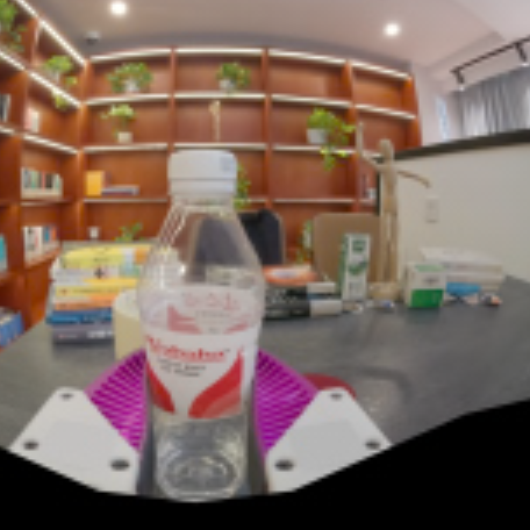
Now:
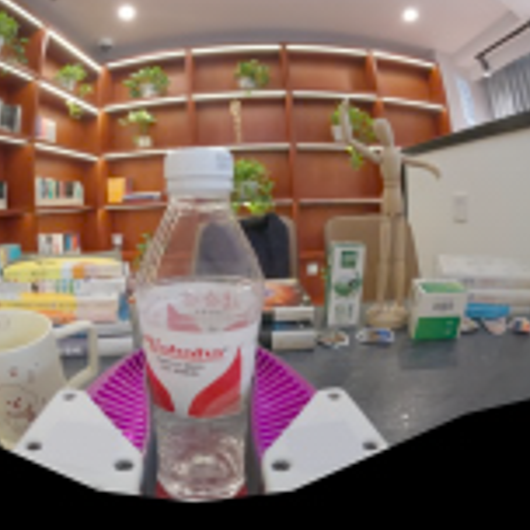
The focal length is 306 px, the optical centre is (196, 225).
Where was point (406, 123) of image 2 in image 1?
[377, 130]
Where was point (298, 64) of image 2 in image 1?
[277, 69]
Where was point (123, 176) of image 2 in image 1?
[102, 169]
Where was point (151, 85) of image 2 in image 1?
[134, 81]
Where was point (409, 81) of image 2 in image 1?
[383, 90]
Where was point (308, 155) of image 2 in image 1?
[283, 156]
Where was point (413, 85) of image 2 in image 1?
[386, 94]
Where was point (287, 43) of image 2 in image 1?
[269, 48]
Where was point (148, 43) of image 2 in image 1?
[134, 39]
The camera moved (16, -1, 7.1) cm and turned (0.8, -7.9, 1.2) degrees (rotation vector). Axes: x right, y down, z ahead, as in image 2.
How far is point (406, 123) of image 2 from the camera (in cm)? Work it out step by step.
Same point in image 1: (377, 130)
Lens distortion: too large to triangulate
Estimated depth ≈ 215.1 cm
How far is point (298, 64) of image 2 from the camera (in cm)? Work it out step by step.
Same point in image 1: (277, 69)
Lens distortion: too large to triangulate
Estimated depth ≈ 227.9 cm
